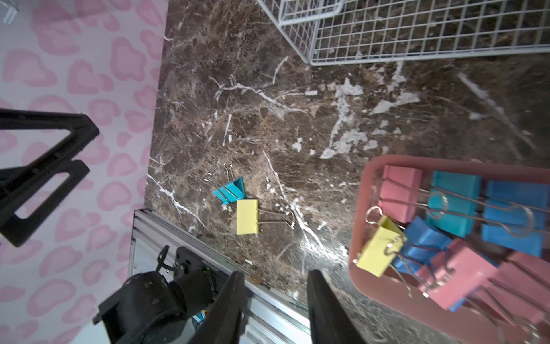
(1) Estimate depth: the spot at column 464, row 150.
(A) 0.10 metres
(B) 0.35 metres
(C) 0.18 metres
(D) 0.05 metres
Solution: C
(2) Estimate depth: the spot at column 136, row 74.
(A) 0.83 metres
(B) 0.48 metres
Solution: B
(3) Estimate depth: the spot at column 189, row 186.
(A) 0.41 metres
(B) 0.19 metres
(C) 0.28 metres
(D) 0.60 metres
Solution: A
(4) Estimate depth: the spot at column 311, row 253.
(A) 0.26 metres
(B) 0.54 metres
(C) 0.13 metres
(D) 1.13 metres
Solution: A
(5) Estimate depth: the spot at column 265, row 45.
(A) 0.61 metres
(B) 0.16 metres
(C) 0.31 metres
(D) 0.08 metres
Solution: C
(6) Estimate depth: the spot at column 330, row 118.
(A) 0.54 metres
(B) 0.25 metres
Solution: B
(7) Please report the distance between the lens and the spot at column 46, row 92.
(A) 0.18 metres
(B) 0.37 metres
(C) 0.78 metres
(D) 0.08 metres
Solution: B
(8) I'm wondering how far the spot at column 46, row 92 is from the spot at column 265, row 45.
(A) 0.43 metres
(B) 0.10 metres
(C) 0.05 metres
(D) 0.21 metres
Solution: A
